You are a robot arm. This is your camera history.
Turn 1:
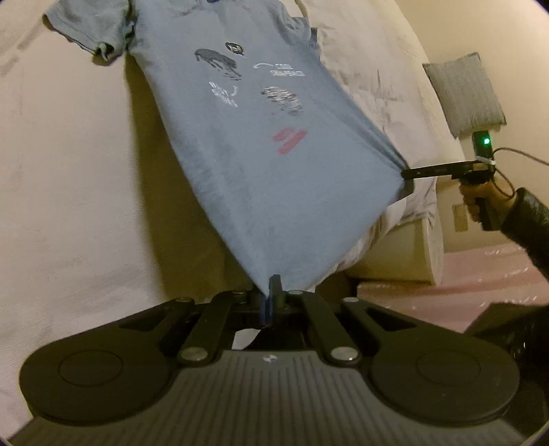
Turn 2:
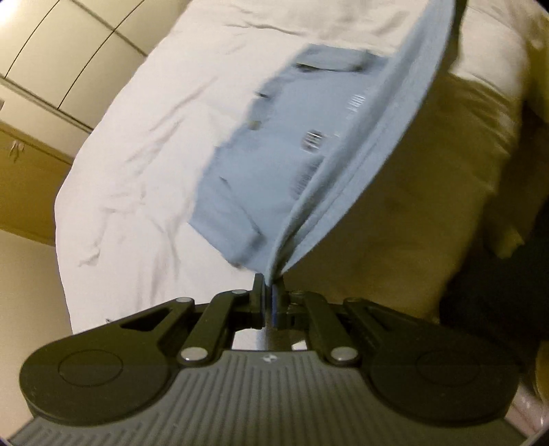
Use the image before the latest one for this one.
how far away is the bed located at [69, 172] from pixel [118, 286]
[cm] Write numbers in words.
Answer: Eleven centimetres.
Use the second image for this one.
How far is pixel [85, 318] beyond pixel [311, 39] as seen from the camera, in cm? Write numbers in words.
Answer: Ten centimetres.
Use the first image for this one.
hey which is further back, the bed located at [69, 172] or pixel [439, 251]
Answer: Pixel [439, 251].
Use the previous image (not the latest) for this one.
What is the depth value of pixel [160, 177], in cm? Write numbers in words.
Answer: Twenty-three centimetres.
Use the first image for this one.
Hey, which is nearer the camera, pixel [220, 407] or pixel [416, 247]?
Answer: Pixel [220, 407].
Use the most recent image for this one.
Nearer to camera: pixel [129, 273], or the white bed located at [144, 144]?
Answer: Pixel [129, 273].
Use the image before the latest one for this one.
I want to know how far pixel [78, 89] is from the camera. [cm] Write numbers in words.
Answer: Seventeen centimetres.
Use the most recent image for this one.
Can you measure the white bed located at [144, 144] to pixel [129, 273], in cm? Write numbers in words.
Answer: Thirty-seven centimetres.
